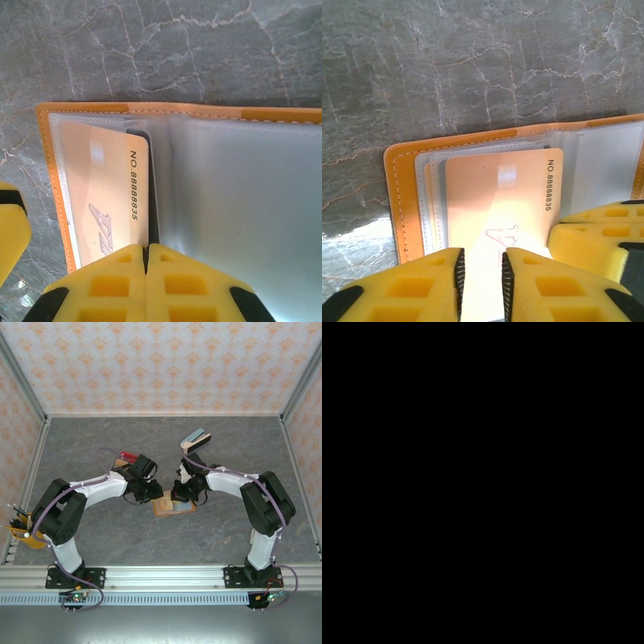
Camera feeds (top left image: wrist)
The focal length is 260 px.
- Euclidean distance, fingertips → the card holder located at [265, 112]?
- ~0.062m
